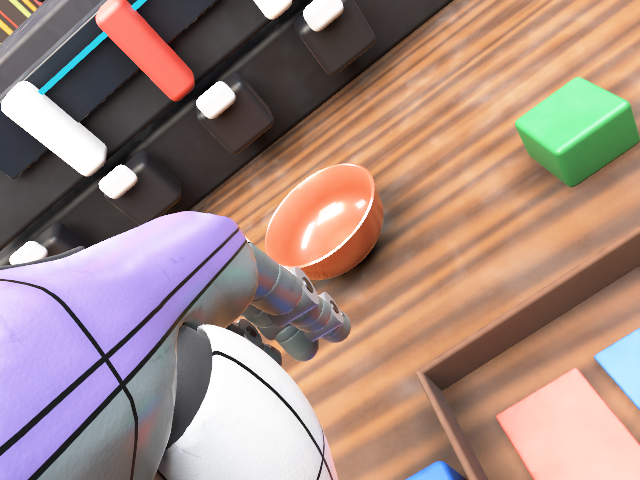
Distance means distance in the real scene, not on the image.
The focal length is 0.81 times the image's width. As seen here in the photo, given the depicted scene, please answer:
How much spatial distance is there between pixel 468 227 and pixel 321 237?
4.95 inches

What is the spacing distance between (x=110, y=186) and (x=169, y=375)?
0.48 meters

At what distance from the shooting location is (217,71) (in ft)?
1.84

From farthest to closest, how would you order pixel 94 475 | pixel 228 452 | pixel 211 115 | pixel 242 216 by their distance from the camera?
pixel 242 216 > pixel 211 115 > pixel 228 452 > pixel 94 475

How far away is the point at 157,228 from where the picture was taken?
0.11 m

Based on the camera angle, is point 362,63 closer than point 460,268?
No

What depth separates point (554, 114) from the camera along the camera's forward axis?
32.4 cm

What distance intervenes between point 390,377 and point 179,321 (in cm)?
25.2

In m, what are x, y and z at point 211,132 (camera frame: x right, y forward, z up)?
(-0.110, 0.526, 0.109)

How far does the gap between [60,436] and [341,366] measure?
30.0cm

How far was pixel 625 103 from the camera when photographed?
0.30 metres

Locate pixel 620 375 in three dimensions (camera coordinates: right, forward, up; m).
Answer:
(0.137, 0.236, -0.062)

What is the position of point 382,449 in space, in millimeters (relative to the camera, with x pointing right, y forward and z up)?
(36, 295, -119)

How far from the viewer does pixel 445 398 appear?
0.28 metres

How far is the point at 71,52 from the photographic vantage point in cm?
47.9

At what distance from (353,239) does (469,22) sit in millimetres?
299

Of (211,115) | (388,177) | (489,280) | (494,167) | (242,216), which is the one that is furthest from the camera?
(242,216)

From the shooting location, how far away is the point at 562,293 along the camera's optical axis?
0.857ft

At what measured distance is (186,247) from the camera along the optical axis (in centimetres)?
10.6

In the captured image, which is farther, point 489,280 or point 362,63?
point 362,63

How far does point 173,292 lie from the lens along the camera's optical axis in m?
0.09

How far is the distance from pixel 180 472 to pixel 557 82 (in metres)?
0.40

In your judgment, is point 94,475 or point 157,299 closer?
point 94,475
